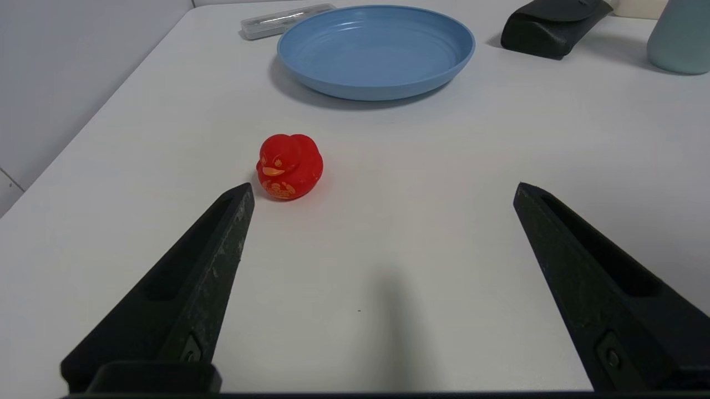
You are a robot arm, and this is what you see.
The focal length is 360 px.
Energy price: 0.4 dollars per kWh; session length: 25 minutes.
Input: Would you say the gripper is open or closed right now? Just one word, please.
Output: Open
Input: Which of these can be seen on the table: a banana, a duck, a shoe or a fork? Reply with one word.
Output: Duck
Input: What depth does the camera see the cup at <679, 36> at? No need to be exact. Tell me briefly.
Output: 325 mm.
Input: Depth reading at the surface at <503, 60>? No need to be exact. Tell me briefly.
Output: Approximately 381 mm.
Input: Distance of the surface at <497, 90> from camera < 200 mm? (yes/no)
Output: no
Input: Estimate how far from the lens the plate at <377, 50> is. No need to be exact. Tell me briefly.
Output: About 396 mm.
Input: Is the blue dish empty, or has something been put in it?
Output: The blue dish is empty.
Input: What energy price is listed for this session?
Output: The listed energy price is 0.4 dollars per kWh.
